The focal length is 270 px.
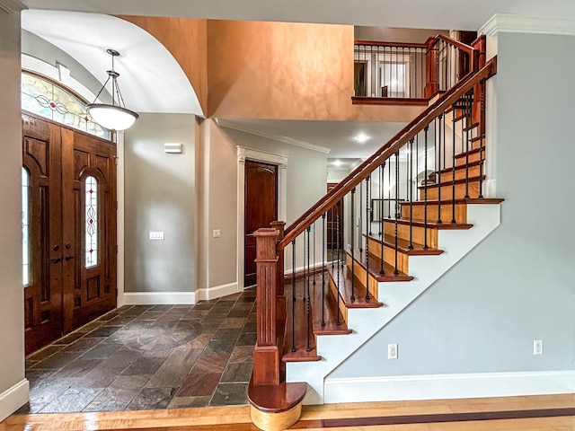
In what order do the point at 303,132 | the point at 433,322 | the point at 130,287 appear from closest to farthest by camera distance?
the point at 433,322, the point at 130,287, the point at 303,132

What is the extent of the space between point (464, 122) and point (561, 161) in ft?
5.62

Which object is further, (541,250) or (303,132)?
(303,132)

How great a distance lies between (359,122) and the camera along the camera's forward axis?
14.1 ft

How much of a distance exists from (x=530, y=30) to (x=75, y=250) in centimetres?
473

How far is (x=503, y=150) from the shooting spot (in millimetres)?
2045

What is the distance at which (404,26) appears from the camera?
211cm

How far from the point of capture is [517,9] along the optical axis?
192 cm

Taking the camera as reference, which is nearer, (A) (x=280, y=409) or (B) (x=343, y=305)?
(A) (x=280, y=409)

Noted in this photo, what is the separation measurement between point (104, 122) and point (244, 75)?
2.11 m

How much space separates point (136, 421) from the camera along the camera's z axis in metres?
1.79

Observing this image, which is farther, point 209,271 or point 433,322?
point 209,271

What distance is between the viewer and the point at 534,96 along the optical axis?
204 cm

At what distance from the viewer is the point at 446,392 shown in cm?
204

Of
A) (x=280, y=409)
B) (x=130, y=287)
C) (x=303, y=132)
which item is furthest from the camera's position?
(x=303, y=132)

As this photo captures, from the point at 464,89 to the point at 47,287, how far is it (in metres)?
4.21

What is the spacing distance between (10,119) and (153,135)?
2.08m

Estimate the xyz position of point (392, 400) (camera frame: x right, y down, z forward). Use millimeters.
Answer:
(777, 1370, 2012)

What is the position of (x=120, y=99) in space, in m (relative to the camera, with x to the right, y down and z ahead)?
(-2.25, -1.57, 3.66)

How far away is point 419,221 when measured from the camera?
2.60 meters

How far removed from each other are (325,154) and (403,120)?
6.67 ft

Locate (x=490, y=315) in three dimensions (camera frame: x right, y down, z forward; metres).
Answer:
(1.54, 0.76, 2.05)

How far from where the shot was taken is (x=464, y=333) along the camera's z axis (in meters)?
2.05
